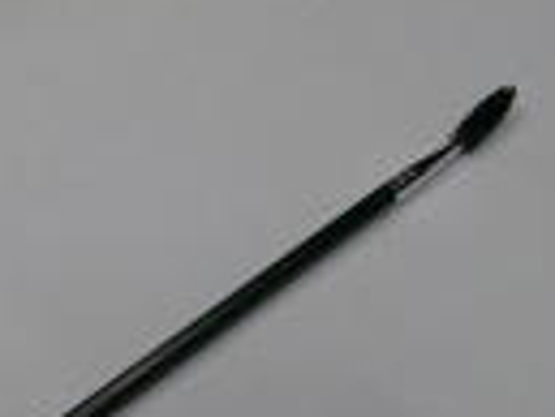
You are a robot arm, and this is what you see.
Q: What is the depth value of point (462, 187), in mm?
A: 253 mm
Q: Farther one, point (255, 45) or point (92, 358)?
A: Point (255, 45)
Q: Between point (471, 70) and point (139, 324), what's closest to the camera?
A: Point (139, 324)
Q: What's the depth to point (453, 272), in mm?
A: 229 mm
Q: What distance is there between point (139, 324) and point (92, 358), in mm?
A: 14 mm
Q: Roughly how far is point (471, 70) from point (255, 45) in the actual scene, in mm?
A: 64 mm
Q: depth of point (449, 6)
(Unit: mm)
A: 320 mm
